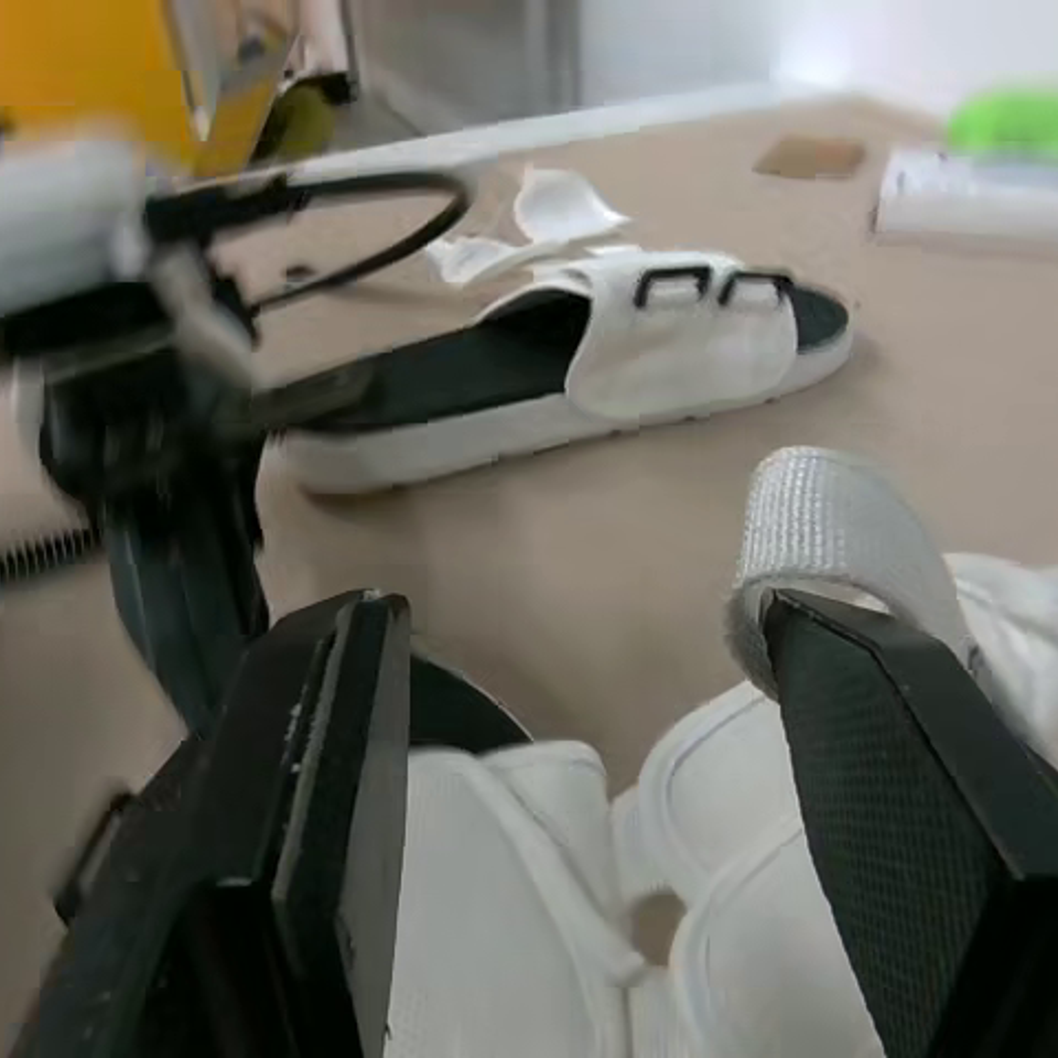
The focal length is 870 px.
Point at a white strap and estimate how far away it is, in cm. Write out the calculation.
Location: (829, 527)
Opposite edges: (736, 579), (932, 545)
Apparent span = sqrt((932 - 736)**2 + (579 - 545)**2) = 199 px
Real span ~ 2.5 cm
Distance = focal length * real span / apparent span = 870 * 2.5 / 199 = 10.9 cm
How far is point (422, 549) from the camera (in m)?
0.310
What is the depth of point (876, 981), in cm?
7.3
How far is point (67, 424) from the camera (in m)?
0.204
